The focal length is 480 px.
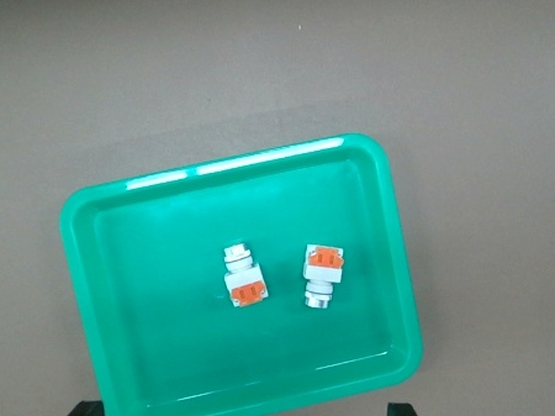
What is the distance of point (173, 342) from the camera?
500 mm

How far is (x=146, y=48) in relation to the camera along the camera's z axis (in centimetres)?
49.6

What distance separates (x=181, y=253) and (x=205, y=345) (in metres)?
0.101

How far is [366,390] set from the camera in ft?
1.588

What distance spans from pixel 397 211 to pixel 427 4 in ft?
0.733

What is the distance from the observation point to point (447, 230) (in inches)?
20.40

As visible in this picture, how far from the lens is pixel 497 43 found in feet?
1.703

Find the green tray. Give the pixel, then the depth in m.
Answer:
(152, 301), 0.498 m

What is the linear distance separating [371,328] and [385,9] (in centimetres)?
34.0

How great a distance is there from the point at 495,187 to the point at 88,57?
0.450 metres

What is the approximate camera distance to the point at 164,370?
50.0cm

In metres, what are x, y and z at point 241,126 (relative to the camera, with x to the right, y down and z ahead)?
(-0.038, -0.084, 0.503)

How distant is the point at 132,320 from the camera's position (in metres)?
0.497

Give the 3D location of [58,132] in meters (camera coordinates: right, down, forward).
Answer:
(-0.224, -0.076, 0.491)

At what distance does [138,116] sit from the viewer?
0.496 meters
